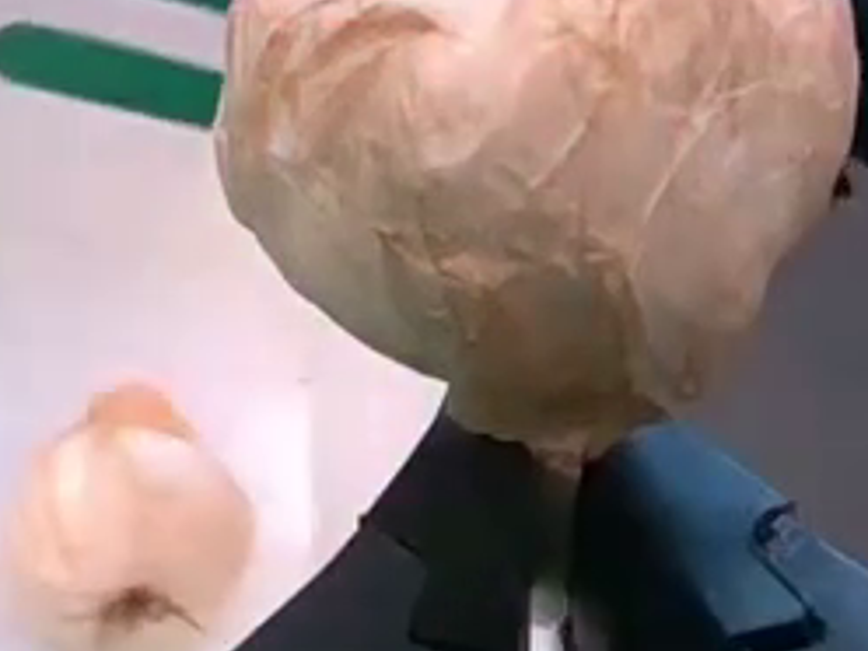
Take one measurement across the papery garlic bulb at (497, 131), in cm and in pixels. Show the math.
Actual size: about 5.0 cm
Edges: (227, 200), (855, 40)
Size in the image = sqrt((855 - 227)^2 + (200 - 40)^2) = 648 px
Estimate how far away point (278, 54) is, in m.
0.083
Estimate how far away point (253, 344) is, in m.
0.289
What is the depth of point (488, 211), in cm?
7.6
